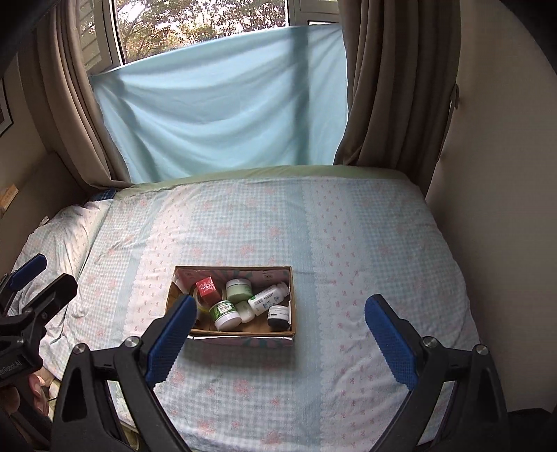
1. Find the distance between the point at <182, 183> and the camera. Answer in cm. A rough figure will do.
Estimated at 89cm.
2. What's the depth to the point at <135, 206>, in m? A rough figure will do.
The depth is 0.83m.
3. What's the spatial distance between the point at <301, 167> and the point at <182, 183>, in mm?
About 538mm apart.
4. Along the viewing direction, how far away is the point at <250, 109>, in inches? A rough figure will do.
Estimated at 34in.
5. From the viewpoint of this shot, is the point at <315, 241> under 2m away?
yes
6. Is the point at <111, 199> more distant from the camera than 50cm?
yes
